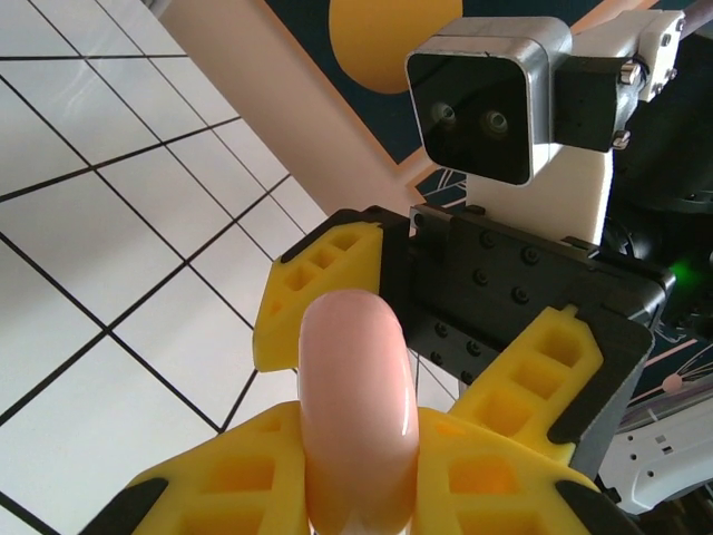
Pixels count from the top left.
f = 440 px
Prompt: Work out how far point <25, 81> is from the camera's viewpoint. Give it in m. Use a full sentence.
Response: From where the picture was taken, point <25, 81> is about 0.332 m away.

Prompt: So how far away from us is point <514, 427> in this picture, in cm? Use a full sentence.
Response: Point <514, 427> lies at roughly 10.3 cm from the camera.

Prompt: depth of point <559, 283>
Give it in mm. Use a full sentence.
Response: From where the picture was taken, point <559, 283> is about 140 mm away.

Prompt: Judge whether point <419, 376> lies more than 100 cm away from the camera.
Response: No

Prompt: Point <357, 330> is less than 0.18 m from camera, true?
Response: Yes

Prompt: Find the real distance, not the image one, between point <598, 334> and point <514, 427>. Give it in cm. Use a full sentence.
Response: Between point <598, 334> and point <514, 427>, the distance is 3.3 cm.

